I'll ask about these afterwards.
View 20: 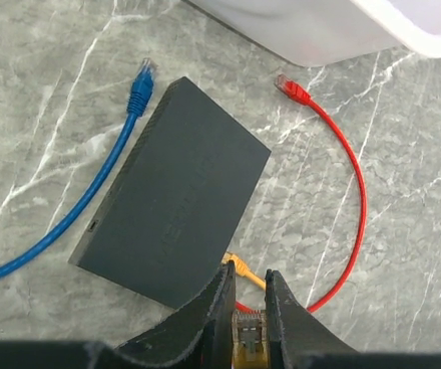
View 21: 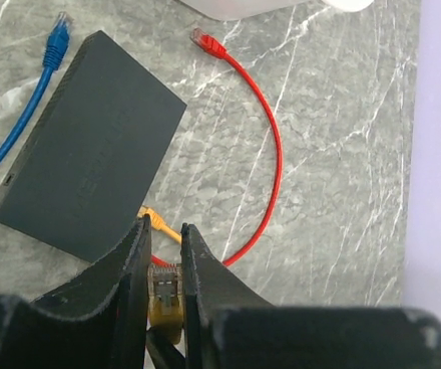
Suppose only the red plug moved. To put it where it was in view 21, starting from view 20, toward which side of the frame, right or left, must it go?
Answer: left
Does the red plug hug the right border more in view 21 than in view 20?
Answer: no
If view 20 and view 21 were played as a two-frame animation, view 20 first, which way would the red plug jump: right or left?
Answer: left
